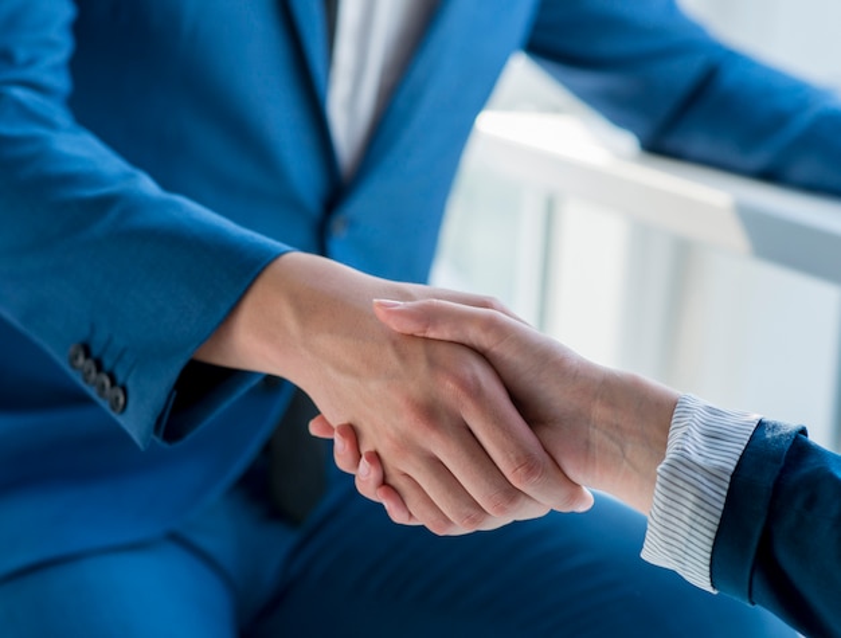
In camera coordinates, the striped shirt cuff at [695, 486] has a depth of 84.3 centimeters.
